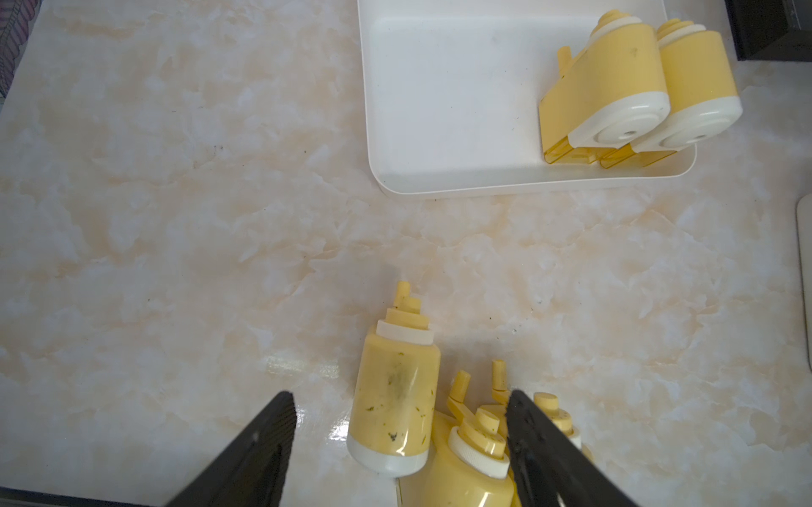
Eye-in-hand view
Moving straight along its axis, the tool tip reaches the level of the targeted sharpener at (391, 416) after 3.1 centimetres.
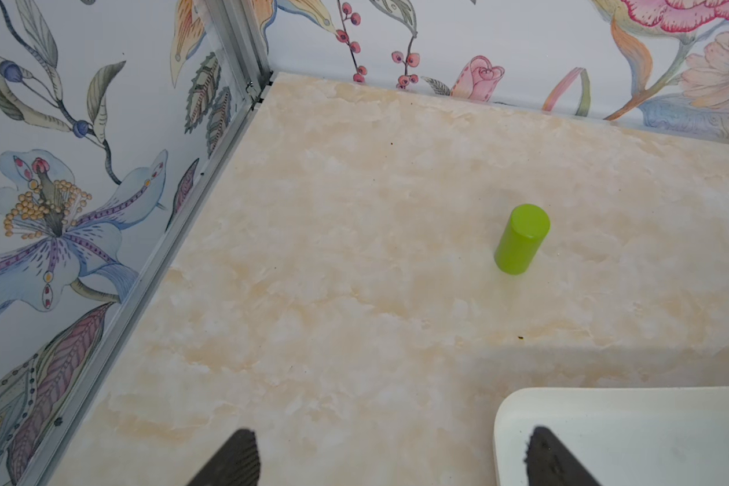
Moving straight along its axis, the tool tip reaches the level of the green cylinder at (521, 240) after 19.4 centimetres.
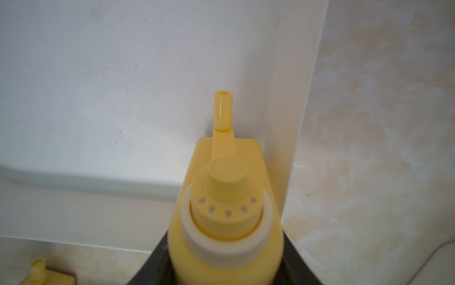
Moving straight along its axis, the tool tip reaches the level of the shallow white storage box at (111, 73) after 6.7 centimetres.
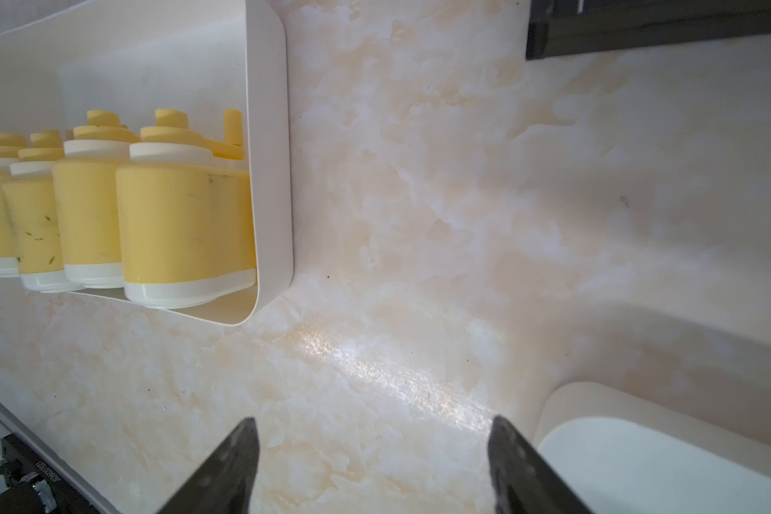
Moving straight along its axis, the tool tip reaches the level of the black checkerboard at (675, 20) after 7.8 centimetres.
